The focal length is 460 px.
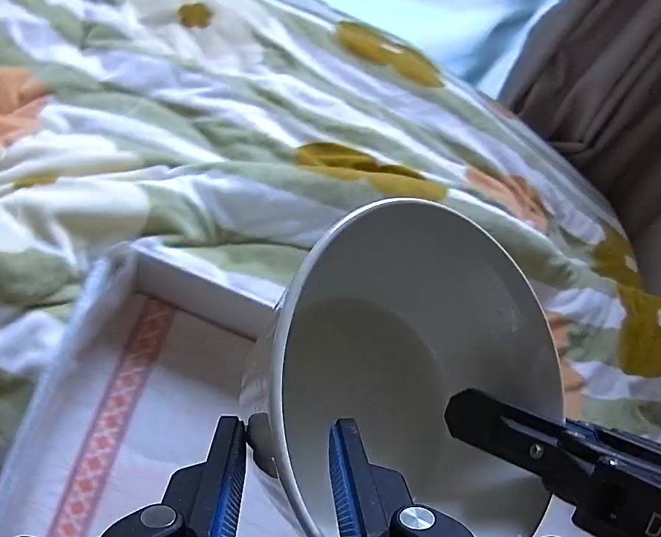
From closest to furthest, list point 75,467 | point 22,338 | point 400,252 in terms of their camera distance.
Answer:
point 400,252, point 75,467, point 22,338

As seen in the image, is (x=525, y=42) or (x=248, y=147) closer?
(x=248, y=147)

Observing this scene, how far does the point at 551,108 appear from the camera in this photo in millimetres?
1163

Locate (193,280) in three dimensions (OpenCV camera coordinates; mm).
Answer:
(-65, 5, 214)

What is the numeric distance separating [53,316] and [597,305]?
82.4cm

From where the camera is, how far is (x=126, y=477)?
187 millimetres

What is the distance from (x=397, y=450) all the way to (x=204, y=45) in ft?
2.411

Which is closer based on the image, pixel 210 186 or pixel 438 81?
pixel 210 186

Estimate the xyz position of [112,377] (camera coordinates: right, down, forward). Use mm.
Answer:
(-110, 53, 208)

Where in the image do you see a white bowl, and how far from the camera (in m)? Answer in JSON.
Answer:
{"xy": [406, 350], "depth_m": 0.165}

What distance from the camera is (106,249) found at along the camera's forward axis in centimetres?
43.7

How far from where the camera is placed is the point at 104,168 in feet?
1.556

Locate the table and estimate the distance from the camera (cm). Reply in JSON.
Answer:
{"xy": [110, 455], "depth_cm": 18.9}

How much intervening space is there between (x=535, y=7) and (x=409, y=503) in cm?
141.8

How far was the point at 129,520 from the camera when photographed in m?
0.068

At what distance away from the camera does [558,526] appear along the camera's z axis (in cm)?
28.5

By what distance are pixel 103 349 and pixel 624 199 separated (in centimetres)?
142.7

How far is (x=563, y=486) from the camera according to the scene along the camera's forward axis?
0.104m

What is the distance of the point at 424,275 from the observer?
0.156 metres
